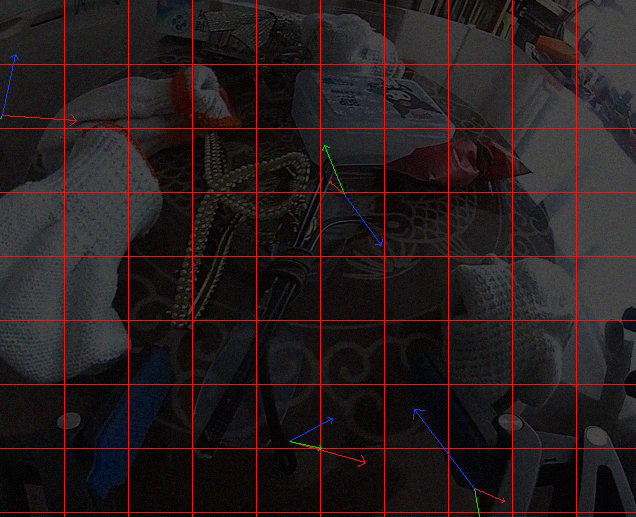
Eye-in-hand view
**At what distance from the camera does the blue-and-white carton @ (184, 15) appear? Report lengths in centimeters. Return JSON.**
{"result_cm": 22.7}

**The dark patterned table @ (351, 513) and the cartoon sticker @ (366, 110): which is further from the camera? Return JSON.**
{"result": "cartoon sticker"}

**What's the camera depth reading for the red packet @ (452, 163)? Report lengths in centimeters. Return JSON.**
{"result_cm": 17.3}

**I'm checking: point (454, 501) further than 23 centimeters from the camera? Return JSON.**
{"result": false}

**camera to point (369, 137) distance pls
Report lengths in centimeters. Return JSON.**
{"result_cm": 17.3}

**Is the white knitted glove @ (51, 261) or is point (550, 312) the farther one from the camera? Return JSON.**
{"result": "point (550, 312)"}

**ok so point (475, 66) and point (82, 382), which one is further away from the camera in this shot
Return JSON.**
{"result": "point (475, 66)"}

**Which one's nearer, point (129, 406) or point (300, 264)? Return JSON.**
{"result": "point (129, 406)"}

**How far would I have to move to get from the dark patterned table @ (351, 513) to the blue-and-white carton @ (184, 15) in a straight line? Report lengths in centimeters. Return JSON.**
{"result_cm": 35.2}

